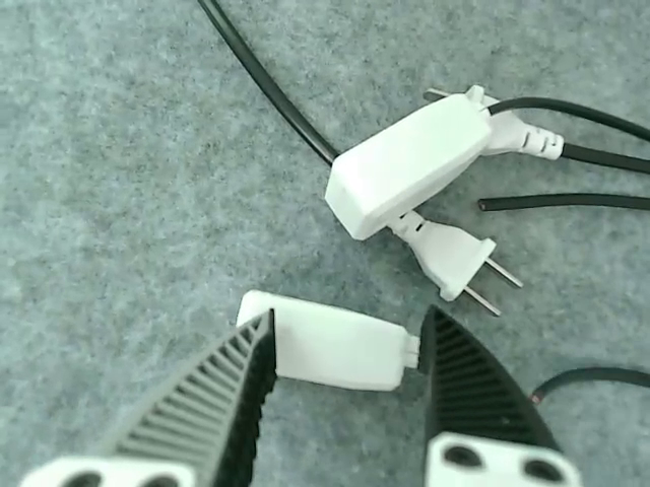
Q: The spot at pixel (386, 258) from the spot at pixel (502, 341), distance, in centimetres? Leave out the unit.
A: 5.2
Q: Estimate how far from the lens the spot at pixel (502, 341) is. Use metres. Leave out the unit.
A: 0.167
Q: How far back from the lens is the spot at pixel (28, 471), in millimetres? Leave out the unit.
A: 139
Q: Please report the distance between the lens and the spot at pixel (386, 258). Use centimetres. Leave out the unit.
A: 16.4
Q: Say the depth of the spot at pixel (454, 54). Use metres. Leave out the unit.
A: 0.180
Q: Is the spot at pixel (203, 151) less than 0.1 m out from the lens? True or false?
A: false
